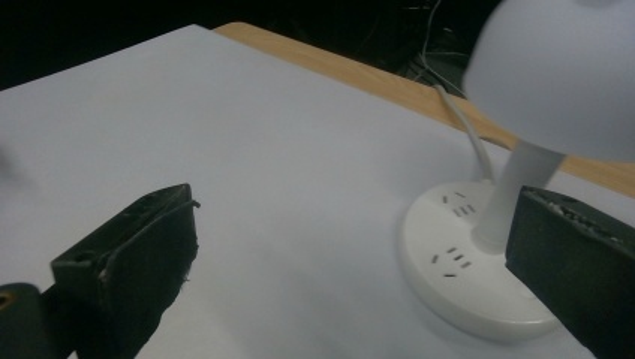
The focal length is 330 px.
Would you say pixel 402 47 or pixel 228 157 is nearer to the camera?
pixel 228 157

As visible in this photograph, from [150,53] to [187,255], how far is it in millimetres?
547

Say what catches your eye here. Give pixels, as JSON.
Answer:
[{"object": "lamp", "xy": [517, 195]}]

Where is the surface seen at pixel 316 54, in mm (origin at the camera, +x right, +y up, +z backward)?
(0, 206, -537)

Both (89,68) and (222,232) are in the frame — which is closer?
(222,232)

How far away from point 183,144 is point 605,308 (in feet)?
1.18

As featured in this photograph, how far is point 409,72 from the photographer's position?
1.70 m

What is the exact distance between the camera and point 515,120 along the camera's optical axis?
5.54 inches

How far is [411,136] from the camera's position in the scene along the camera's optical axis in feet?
1.16

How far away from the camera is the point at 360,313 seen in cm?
22.0

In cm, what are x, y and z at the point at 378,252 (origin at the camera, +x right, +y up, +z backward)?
(4.7, -5.7, -25.3)

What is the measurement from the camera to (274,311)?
0.730ft

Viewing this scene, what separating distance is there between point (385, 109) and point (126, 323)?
0.36m

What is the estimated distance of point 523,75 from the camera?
0.433 feet

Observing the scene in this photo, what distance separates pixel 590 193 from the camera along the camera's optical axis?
288mm

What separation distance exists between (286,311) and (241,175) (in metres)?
0.14

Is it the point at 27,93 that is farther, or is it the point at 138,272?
the point at 27,93

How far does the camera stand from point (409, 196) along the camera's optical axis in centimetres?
29.2
